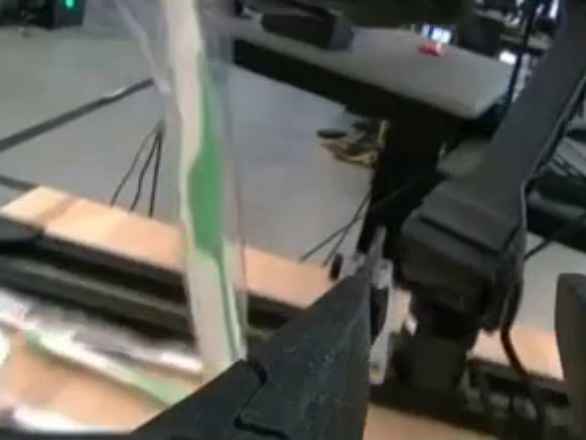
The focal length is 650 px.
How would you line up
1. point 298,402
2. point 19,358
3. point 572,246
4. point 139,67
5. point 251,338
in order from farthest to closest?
1. point 139,67
2. point 572,246
3. point 251,338
4. point 19,358
5. point 298,402

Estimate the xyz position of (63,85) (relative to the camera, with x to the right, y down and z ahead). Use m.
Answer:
(-1.183, -0.711, 3.607)

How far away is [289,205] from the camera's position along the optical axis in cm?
282.7

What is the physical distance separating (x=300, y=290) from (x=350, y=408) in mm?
514

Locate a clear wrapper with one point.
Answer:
[199, 195]

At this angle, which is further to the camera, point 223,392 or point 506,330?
point 506,330

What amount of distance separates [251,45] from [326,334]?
0.883 m

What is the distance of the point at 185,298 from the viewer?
527 millimetres

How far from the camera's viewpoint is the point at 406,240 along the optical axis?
448 millimetres

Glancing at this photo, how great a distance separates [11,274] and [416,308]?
0.946ft

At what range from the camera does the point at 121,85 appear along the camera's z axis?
384.4cm

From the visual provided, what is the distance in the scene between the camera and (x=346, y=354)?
81 mm

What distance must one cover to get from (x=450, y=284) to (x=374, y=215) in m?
0.334

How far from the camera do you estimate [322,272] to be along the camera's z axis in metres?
0.640

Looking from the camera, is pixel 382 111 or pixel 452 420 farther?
pixel 382 111

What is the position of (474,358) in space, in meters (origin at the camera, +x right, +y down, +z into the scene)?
(0.145, 0.110, 0.507)

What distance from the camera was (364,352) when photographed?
0.303ft

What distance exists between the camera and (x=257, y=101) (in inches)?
163.72
